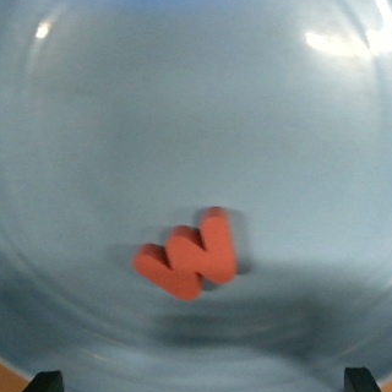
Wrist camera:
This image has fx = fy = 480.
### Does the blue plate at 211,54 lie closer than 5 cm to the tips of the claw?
Nope

